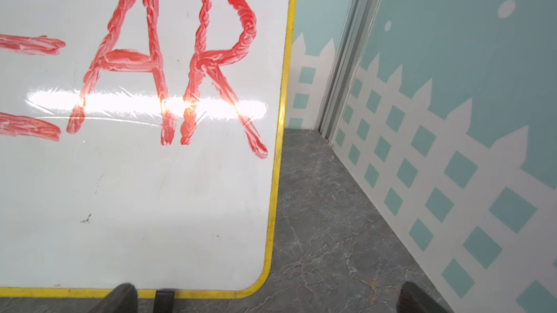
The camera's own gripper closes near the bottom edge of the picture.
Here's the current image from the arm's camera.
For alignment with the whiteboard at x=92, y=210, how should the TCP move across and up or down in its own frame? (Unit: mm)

Move the gripper 131 millimeters left and 36 millimeters down.

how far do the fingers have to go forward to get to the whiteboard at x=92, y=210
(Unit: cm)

Looks like 9.5 centimeters.

